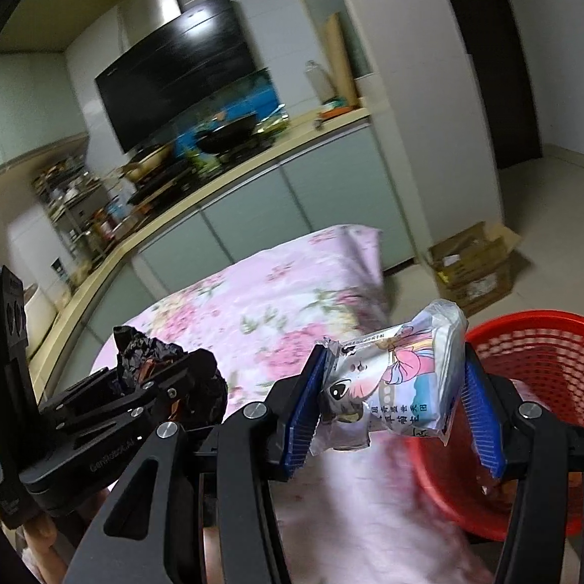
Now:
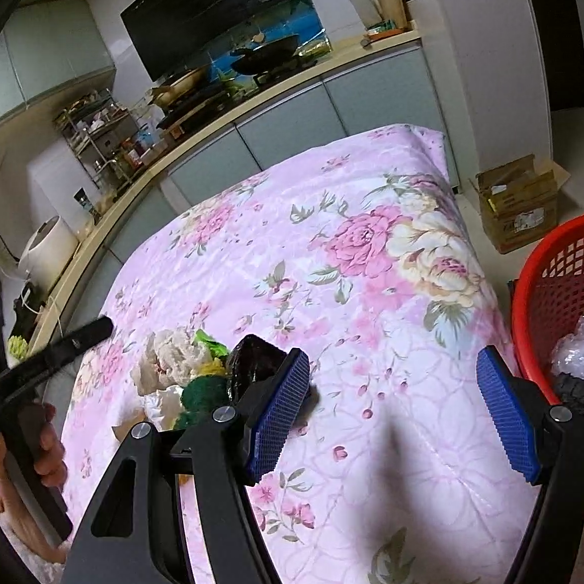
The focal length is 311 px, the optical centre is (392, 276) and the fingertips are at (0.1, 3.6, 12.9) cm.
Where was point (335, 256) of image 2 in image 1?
[274, 371]
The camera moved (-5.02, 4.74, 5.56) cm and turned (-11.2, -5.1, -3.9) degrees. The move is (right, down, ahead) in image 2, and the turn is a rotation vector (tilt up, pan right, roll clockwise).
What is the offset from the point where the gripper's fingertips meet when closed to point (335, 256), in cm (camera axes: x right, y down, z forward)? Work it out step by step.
In image 1: (274, 371)
Lens distortion: too large to triangulate
Estimated depth ~ 25.7 cm
Right of the camera = (x - centre x) * depth / focal length = (335 - 392) * 25.7 / 311 = -4.7 cm
Down from the camera = (y - centre y) * depth / focal length = (256 - 276) * 25.7 / 311 = -1.7 cm
Offset = (right, down, depth) - fingertips = (-4.7, -1.7, 25.7) - (0.1, 3.6, 12.9) = (-4.8, -5.3, 12.8) cm
Would closing now pinch that exact spot? no
